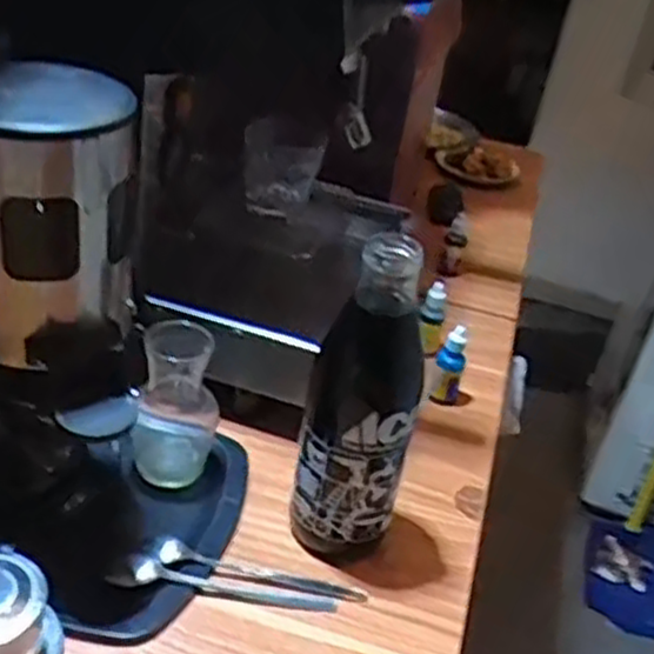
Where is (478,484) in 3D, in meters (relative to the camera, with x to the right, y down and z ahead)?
(0.136, 0.142, 0.788)

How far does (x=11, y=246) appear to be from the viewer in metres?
0.53

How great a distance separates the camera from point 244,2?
0.68 m

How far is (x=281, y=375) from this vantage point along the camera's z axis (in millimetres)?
775

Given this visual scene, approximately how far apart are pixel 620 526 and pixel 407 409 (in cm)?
161.3

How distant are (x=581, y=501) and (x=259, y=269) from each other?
149.4cm

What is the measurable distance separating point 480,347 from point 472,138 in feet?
1.97

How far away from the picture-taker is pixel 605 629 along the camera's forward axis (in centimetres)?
183.8

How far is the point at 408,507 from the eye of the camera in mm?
754

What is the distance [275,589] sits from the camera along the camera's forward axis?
2.149 ft

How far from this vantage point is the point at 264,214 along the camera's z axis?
857 millimetres

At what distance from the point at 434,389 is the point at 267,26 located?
38.6 cm

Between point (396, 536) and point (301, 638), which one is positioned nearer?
point (301, 638)

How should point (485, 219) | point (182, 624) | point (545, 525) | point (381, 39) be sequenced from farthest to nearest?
point (545, 525) > point (485, 219) > point (381, 39) > point (182, 624)

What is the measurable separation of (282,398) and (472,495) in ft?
0.62

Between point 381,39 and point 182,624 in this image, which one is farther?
point 381,39

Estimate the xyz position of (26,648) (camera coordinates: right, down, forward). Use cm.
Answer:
(-20.8, 22.3, 59.3)

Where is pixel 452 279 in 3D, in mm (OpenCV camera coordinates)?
(157, -60, 1105)

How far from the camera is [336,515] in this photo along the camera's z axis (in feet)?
2.19

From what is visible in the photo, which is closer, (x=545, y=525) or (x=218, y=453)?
(x=218, y=453)

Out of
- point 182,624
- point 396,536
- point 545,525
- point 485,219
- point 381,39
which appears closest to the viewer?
point 182,624

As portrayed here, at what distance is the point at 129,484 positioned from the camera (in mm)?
720

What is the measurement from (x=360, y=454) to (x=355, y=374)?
0.191 feet
